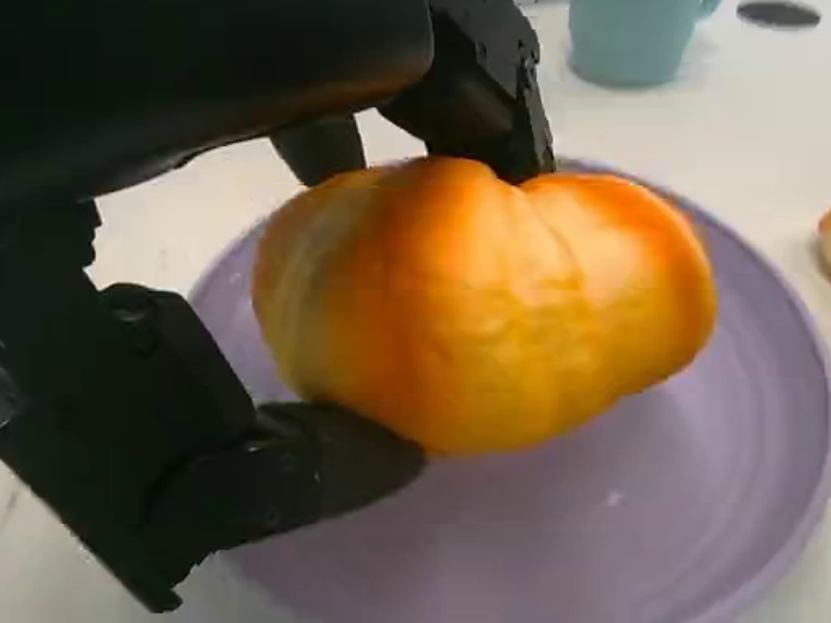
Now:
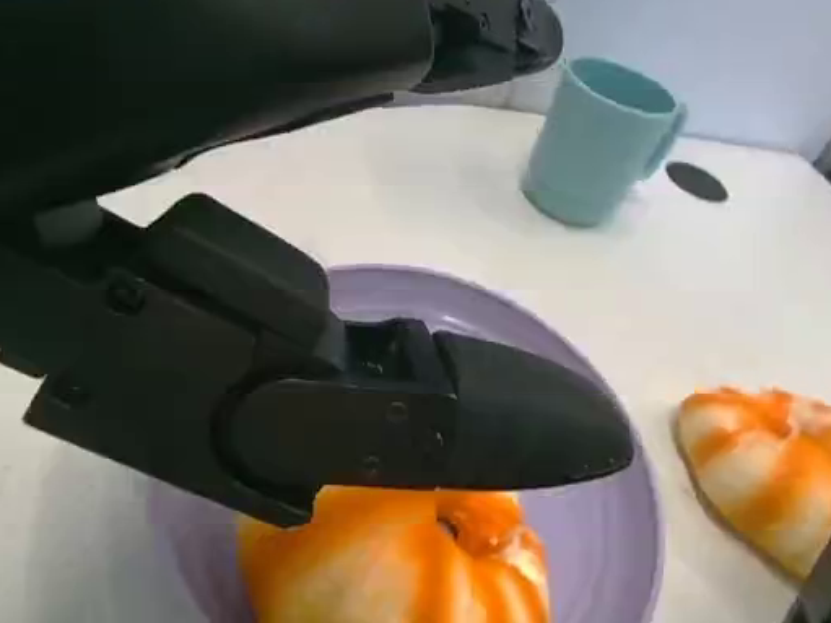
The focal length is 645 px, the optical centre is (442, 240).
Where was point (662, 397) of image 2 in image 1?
[793, 231]
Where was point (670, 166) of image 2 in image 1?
[742, 8]
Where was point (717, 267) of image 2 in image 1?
[826, 87]
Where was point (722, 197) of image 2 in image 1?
[812, 20]
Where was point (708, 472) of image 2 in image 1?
out of view
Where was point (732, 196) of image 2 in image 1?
[824, 16]
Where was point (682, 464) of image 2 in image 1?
out of view
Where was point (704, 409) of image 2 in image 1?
out of view
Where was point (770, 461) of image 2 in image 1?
out of view
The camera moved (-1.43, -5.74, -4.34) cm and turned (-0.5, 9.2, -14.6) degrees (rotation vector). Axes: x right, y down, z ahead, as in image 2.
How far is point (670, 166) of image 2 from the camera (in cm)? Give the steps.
Match in image 1: (742, 8)
Lens distortion: small
Corrected for the turn = (742, 8) rotated by (0.5, -9.2, 14.6) degrees = (671, 82)
Shift in y = 82 - 166 = -84 px
Pixels from centre = 82 - 240 = -158 px
Depth = (focal length * move down - pixels from centre * move ahead) / shift = (645 * (-5.74) - (-158) * (-4.34)) / (-84) = (-3702.3 - 685.72) / (-84) = -4388.02 / (-84) = 52.2 cm
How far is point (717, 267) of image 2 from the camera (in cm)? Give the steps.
Match in image 1: (826, 87)
Lens distortion: small
Corrected for the turn = (826, 87) rotated by (0.5, -9.2, 14.6) degrees = (722, 175)
Shift in y = 175 - 267 = -92 px
Pixels from centre = 175 - 240 = -65 px
Depth = (focal length * move down - pixels from centre * move ahead) / shift = (645 * (-5.74) - (-65) * (-4.34)) / (-92) = (-3702.3 - 282.1) / (-92) = -3984.4 / (-92) = 43.3 cm
